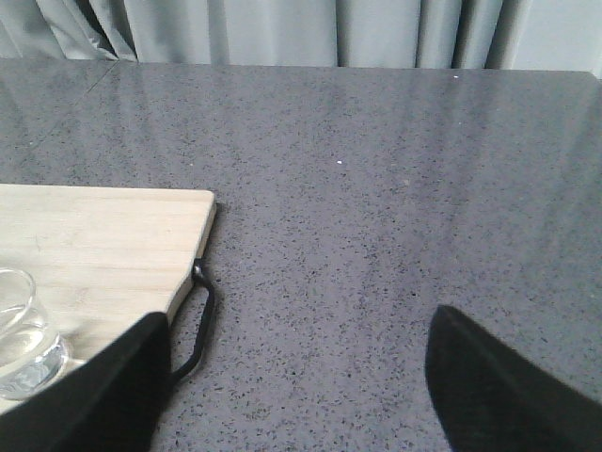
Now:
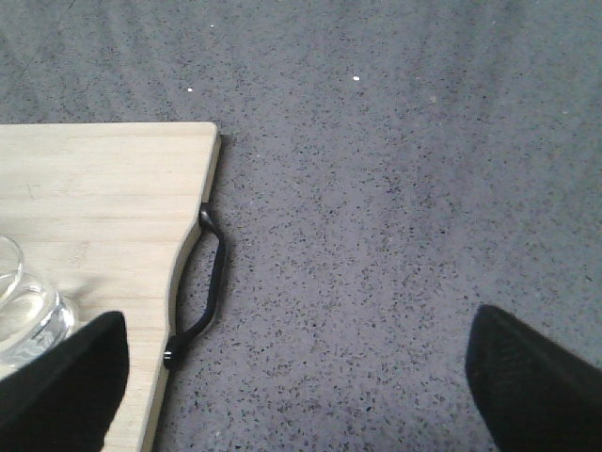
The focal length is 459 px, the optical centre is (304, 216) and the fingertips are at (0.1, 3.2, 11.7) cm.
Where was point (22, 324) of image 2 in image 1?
[18, 356]
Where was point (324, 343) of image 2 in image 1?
[302, 390]
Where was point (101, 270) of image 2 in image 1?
[97, 314]
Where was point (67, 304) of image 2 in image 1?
[62, 343]
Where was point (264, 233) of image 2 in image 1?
[251, 288]
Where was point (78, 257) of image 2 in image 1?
[77, 301]
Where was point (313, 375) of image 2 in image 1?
[291, 419]
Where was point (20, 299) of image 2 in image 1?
[20, 334]
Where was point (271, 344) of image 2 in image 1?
[252, 389]
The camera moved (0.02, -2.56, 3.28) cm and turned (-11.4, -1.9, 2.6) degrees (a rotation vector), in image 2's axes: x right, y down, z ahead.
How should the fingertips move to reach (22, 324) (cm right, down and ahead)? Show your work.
In image 1: (18, 356)
Lens distortion: small
With the camera's turn undone = (18, 356) rotated by (11.4, 1.9, -2.6) degrees = (54, 271)
Parallax in y = 271 - 324 = -53 px
Pixels from centre = 271 - 216 = 55 px
Depth = (focal length * move down - pixels from centre * move ahead) / parallax = (459 * (-2.56) - 55 * 3.28) / (-53) = (-1175.04 - 180.4) / (-53) = -1355.44 / (-53) = 25.6 cm
Right of the camera ~ -15.5 cm
Down from the camera ~ 6.0 cm
From the fingertips = (right, down, depth) - fingertips = (-15.5, 6.0, 25.6) - (0.1, 3.2, 11.7) = (-15.6, 2.8, 13.9) cm
Between the fingers? no
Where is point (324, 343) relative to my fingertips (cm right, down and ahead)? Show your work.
In image 1: (302, 390)
Lens distortion: small
With the camera's turn undone = (302, 390) rotated by (11.4, 1.9, -2.6) degrees = (322, 291)
Parallax in y = 291 - 343 = -52 px
Pixels from centre = 291 - 216 = 75 px
Depth = (focal length * move down - pixels from centre * move ahead) / parallax = (459 * (-2.56) - 75 * 3.28) / (-52) = (-1175.04 - 246) / (-52) = -1421.04 / (-52) = 27.3 cm
Right of the camera = (x - centre x) * depth / focal length = (324 - 304) * 27.3 / 459 = 1.2 cm
Down from the camera = (y - centre y) * depth / focal length = (343 - 216) * 27.3 / 459 = 7.6 cm
From the fingertips = (right, down, depth) - fingertips = (1.2, 7.6, 27.3) - (0.1, 3.2, 11.7) = (1.1, 4.4, 15.6) cm
Between the fingers? no
